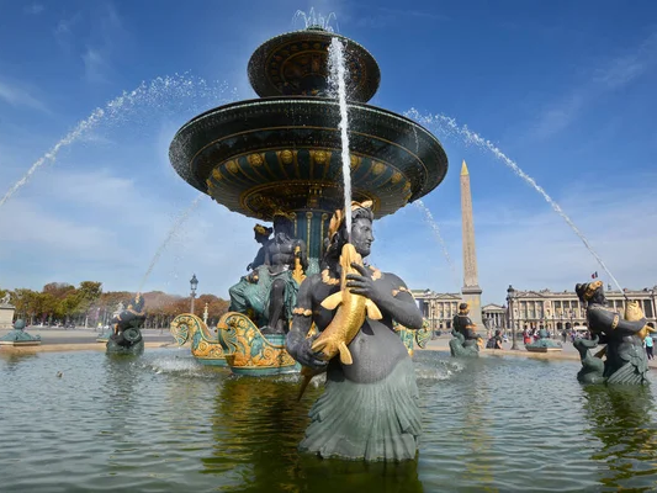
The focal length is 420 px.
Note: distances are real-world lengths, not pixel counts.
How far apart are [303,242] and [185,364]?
413 cm

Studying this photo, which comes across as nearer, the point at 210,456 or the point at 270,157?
the point at 210,456

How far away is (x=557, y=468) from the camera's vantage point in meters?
2.90

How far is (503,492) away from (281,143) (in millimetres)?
7449

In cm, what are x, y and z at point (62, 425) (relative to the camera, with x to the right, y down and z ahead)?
(-249, 168, 403)

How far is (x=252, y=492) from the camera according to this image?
7.98ft

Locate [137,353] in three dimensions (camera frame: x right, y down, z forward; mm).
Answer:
(-5917, 3298, 13281)

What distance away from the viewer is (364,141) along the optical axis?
842 cm

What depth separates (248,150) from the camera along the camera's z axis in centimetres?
895

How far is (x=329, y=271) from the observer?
3.32 m

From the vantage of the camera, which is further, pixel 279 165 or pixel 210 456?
pixel 279 165

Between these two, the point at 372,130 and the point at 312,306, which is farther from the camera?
the point at 372,130

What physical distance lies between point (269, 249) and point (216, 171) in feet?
7.35

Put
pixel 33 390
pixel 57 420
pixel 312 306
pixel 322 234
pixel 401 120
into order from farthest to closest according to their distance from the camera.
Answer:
pixel 322 234
pixel 401 120
pixel 33 390
pixel 57 420
pixel 312 306

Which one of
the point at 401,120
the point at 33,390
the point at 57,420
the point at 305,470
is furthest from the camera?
the point at 401,120

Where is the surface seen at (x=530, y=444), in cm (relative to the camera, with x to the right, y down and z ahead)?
(169, 165, 352)

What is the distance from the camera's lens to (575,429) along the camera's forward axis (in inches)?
159

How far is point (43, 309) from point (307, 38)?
84021mm

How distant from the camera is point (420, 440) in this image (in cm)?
357

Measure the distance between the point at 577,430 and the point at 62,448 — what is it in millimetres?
4476

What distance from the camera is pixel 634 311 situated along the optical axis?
682 cm

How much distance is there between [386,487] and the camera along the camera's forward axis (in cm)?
246

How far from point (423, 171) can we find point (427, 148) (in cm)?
95
